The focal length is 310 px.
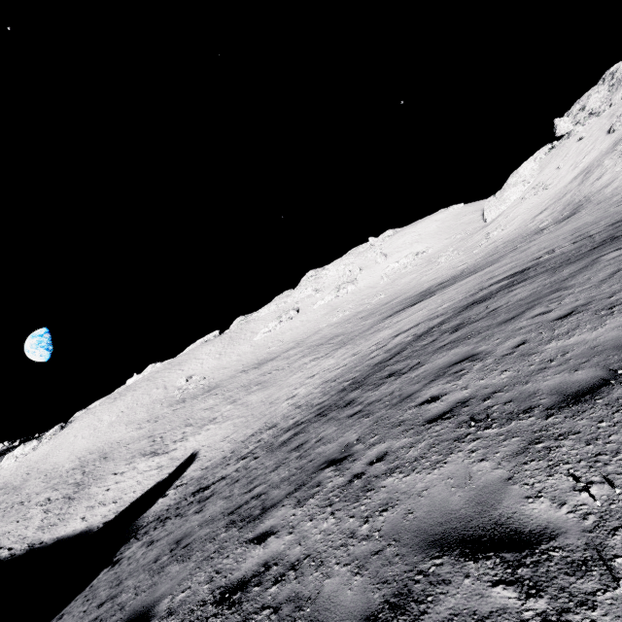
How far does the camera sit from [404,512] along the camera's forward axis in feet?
12.1

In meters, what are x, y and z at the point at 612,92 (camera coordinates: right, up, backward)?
(45.48, 32.89, -46.88)

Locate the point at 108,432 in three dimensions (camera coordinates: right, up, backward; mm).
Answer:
(-36874, -22195, -56594)

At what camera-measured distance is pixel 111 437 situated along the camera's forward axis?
177ft

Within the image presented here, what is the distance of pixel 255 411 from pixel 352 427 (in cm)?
2433

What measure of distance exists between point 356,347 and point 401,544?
24434mm

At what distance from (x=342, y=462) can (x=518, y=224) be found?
52154mm

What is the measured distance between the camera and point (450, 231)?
6556cm

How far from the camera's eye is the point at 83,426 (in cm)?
6550

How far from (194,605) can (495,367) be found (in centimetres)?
658

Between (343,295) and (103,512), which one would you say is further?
(343,295)

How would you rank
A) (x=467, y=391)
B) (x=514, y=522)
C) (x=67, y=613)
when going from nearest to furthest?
(x=514, y=522) < (x=467, y=391) < (x=67, y=613)

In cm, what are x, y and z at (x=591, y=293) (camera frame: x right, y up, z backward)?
(693, 44, -769)

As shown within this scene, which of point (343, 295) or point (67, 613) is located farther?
point (343, 295)

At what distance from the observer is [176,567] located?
663 cm

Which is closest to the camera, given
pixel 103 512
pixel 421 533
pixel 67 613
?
pixel 421 533

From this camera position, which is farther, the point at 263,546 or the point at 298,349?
the point at 298,349

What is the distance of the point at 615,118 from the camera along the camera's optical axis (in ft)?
141

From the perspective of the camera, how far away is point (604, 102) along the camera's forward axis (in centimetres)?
4791

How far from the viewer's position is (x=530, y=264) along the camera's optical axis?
17.2m

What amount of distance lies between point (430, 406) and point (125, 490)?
3368 cm

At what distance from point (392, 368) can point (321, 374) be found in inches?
579

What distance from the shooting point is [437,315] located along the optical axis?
58.9 feet
